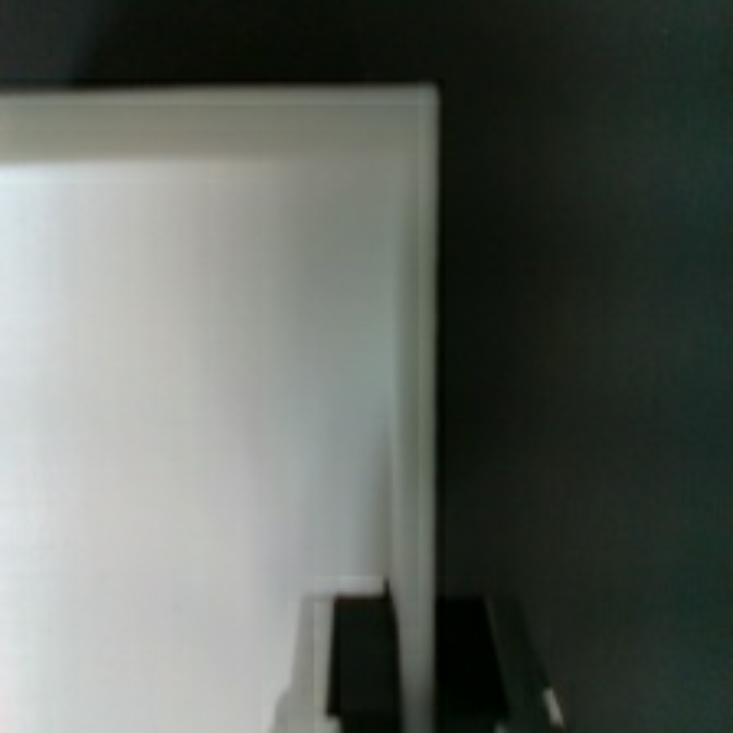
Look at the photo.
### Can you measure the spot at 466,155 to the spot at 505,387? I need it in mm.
about 50 mm

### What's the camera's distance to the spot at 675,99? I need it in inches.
about 7.0 in

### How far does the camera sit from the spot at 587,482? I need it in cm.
about 19.6 cm

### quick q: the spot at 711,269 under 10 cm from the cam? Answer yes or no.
no

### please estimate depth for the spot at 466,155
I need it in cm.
about 17.8 cm

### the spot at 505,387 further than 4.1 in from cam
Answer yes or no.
yes

